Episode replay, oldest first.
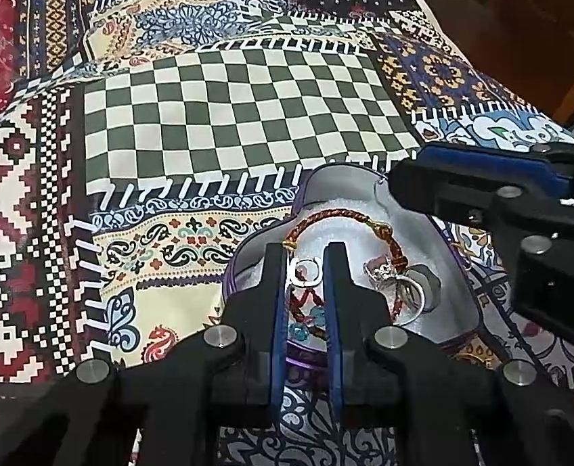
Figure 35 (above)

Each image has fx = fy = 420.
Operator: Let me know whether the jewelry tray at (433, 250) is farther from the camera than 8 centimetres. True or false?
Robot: True.
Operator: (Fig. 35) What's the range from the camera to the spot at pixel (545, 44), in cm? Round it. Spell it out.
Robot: One hundred fifty-one centimetres.
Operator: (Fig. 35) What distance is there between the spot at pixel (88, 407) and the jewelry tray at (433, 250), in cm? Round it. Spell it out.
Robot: Fifteen centimetres.
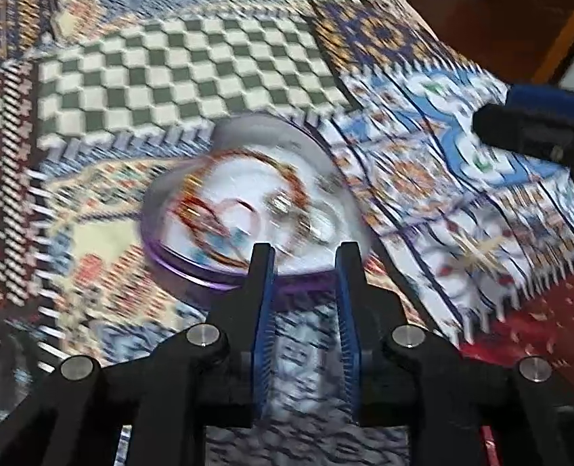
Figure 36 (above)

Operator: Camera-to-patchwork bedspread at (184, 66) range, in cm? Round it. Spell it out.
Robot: Twenty-five centimetres.
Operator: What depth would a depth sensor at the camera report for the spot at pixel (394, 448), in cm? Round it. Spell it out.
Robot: Fifteen centimetres.
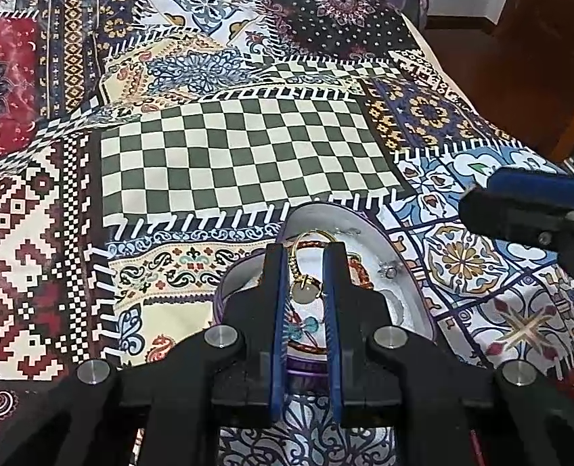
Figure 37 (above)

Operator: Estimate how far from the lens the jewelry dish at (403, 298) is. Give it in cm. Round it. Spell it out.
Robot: Twenty centimetres.
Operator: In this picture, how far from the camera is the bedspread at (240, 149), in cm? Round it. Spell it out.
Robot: Twenty-eight centimetres.
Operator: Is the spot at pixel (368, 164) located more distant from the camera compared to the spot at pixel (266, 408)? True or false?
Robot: True.
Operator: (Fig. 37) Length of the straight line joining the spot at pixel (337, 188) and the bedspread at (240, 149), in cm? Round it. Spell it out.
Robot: Seven centimetres.
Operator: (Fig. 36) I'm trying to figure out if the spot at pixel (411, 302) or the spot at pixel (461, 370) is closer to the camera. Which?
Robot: The spot at pixel (461, 370).
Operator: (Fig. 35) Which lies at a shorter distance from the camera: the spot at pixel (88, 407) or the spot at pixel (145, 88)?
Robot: The spot at pixel (88, 407).
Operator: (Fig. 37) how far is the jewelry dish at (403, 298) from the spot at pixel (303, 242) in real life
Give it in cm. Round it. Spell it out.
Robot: Six centimetres.
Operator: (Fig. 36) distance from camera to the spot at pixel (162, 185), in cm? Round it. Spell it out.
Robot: Seventeen centimetres.
